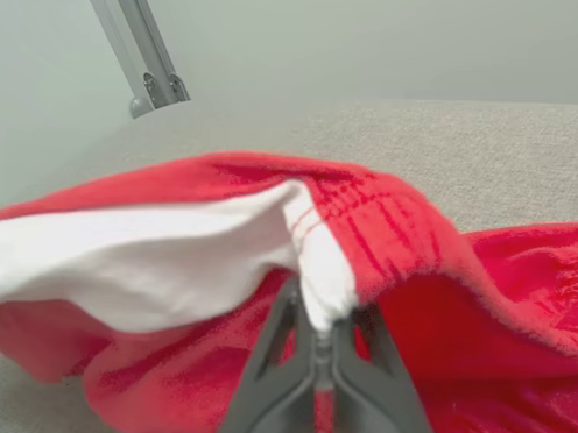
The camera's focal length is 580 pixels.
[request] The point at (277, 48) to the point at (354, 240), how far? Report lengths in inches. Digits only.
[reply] 37.0
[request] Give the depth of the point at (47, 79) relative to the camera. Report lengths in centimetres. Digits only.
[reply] 95.9
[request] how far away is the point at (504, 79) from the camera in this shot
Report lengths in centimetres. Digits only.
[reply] 78.4
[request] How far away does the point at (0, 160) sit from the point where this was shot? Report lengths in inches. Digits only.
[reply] 36.0
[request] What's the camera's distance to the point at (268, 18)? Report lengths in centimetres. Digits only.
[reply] 96.3
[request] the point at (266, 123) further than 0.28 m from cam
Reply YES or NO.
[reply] YES
